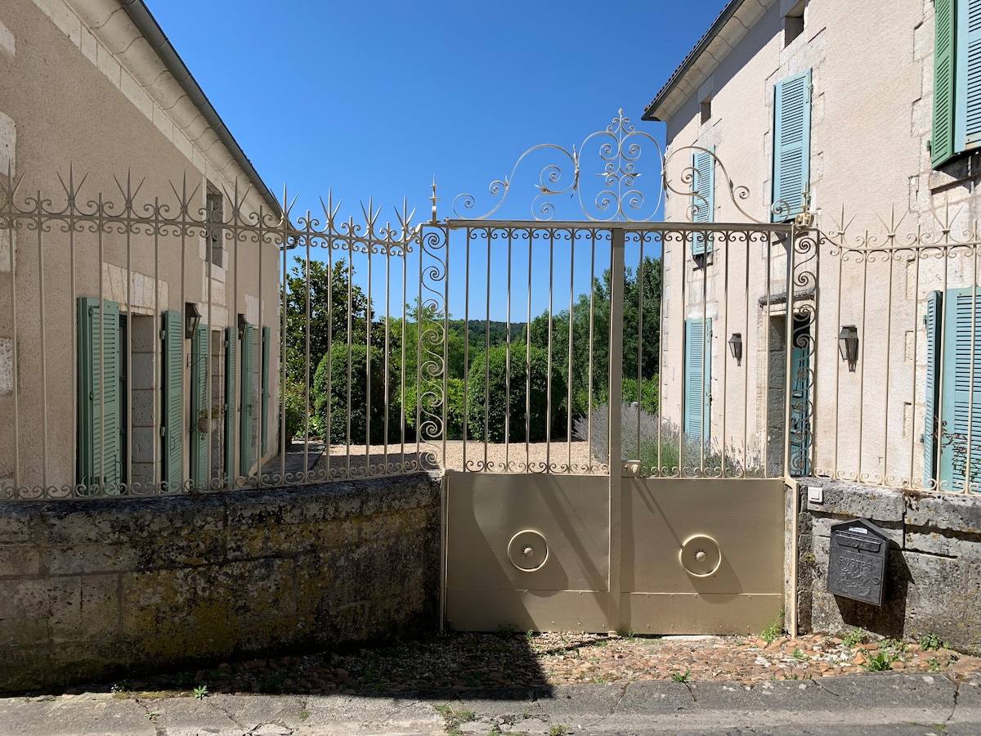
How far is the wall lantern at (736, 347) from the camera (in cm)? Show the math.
Endpoints: (735, 332), (737, 365)
Physical size ≈ 35.7 cm
Apparent size = √((737 - 735)² + (365 - 332)²) = 33 px
Focal length ≈ 710 px
Distance = focal length × physical size / apparent size = 710 × 35.7 / 33 = 768.1 cm
